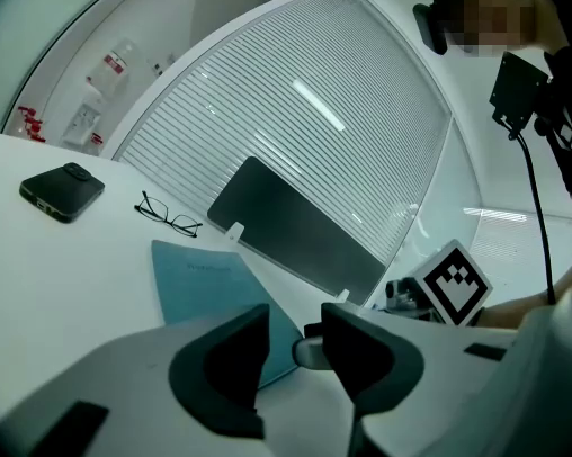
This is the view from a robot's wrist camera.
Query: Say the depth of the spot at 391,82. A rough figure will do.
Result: Around 0.64m.
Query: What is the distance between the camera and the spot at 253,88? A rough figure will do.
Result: Around 0.49m.
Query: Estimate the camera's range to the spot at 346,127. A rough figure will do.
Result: Around 0.61m.
